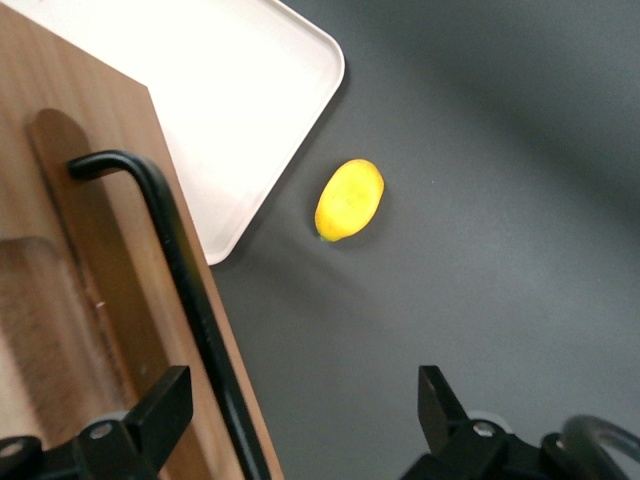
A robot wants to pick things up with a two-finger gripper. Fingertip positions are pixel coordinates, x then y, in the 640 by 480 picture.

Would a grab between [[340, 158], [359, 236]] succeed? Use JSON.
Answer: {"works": true}

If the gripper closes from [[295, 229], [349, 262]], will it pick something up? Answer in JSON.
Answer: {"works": false, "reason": "slips"}

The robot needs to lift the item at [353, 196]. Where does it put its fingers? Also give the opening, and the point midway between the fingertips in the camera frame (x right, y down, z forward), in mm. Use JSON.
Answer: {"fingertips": [[316, 183], [380, 218]], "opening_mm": 73, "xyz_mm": [24, -40, 389]}

